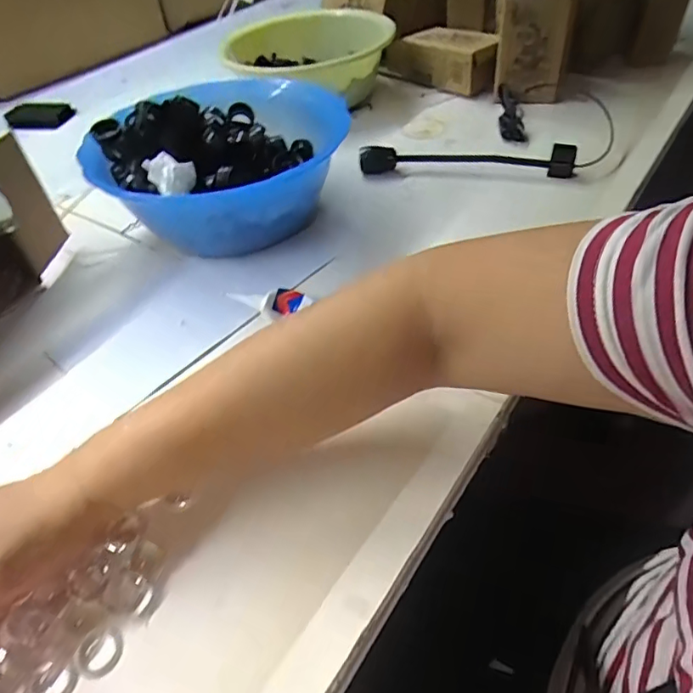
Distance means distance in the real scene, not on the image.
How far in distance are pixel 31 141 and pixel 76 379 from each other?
484 mm

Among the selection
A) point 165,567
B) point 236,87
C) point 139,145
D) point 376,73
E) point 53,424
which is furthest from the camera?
point 376,73

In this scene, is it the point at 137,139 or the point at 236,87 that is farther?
the point at 236,87

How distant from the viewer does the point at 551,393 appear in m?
0.272

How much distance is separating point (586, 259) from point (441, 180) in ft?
1.228

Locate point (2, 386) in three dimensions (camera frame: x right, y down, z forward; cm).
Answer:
(-26.8, 3.2, 41.3)

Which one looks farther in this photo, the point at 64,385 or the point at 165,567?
the point at 64,385

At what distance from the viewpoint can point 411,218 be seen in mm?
605

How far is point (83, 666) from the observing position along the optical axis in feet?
0.896

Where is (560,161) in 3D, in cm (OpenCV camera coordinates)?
(22.1, -19.1, 54.7)

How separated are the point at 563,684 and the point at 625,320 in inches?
11.50

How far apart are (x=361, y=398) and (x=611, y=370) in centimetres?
12.8

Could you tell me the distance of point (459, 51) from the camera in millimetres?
671

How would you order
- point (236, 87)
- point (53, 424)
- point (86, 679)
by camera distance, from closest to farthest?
1. point (86, 679)
2. point (53, 424)
3. point (236, 87)

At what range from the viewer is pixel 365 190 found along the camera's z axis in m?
0.600

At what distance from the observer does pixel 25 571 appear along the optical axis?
26.7cm

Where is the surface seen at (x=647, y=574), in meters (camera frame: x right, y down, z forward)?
(0.228, 0.173, 0.401)

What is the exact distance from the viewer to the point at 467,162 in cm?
56.4

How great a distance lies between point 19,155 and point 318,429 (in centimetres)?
38.8

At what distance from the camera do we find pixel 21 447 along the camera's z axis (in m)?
0.373

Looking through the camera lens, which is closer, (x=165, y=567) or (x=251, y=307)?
(x=165, y=567)

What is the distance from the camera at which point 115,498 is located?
0.286 m

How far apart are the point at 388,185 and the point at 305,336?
1.187 feet
